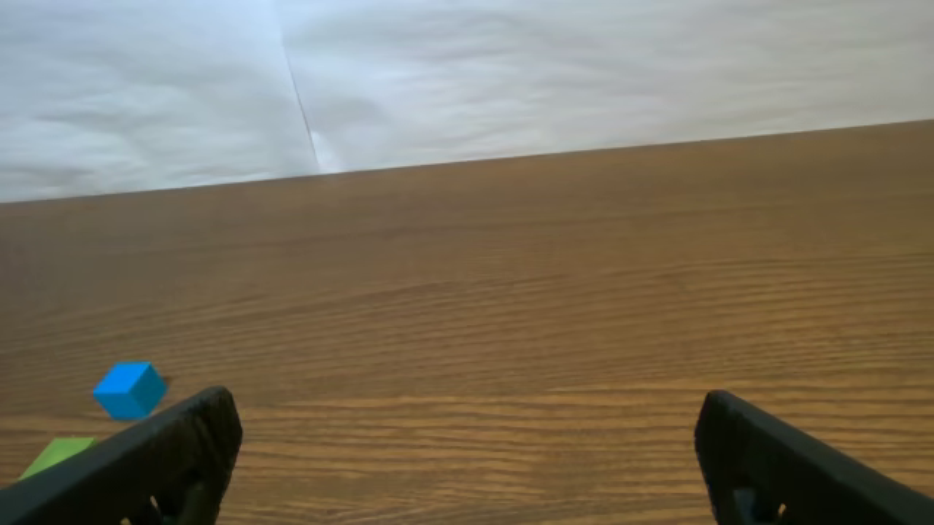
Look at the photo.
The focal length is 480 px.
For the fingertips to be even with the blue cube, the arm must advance 16.1 centimetres.
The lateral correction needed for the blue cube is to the left.
